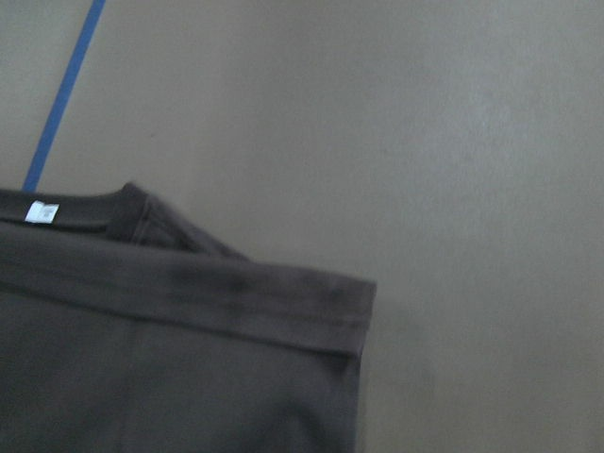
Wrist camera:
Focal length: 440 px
Question: Please compute the straight-line distance between point column 529, row 356 and point column 428, row 22. (Unit: cm)
Answer: 21.2 cm

Question: What's the distance from my viewpoint to point column 546, row 243, in cm?
Answer: 24.1 cm

Question: what is distance of point column 428, row 22 to the camera
(Unit: cm)
Answer: 28.4 cm

Question: How far is point column 275, row 285 away from point column 471, row 342, in cm?
Answer: 11.0 cm

Question: Range to point column 33, row 284, in cm?
Answer: 26.9 cm

